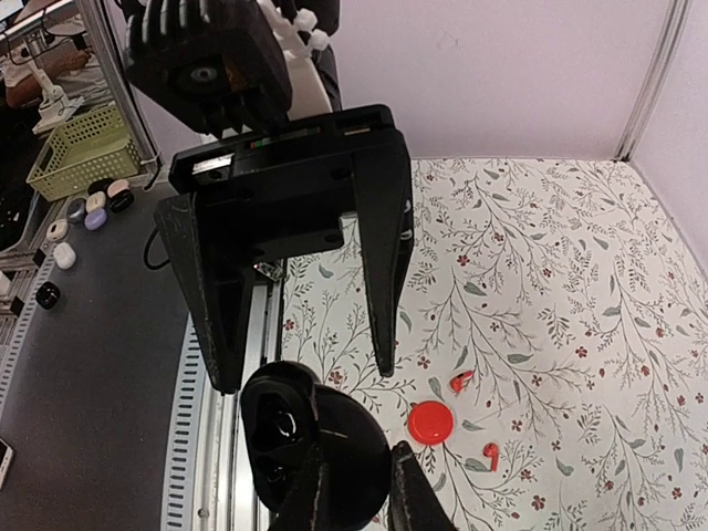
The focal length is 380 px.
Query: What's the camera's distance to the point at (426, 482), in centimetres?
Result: Somewhere near 6.9 centimetres.
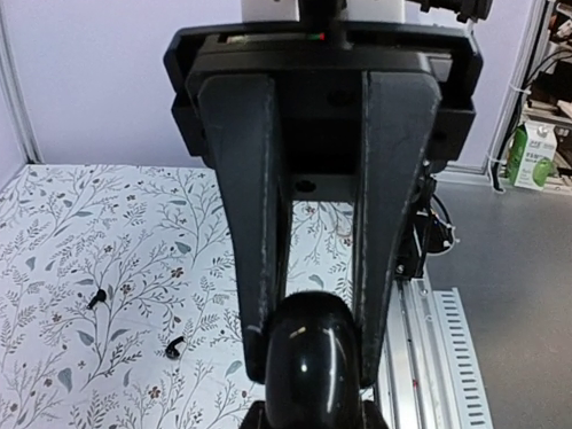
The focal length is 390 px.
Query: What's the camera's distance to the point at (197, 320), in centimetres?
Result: Somewhere near 46.4 centimetres.
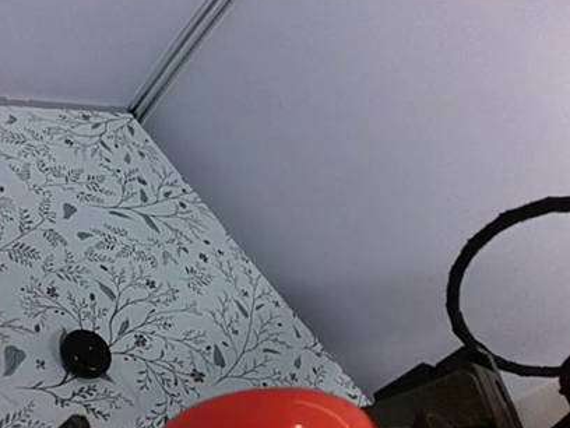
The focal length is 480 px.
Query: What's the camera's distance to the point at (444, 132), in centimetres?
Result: Somewhere near 67.1 centimetres.
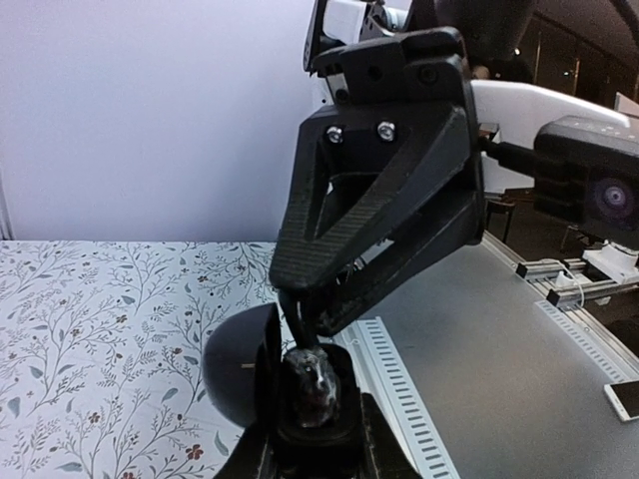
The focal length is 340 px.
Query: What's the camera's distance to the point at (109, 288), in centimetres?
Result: Somewhere near 49.9 centimetres.
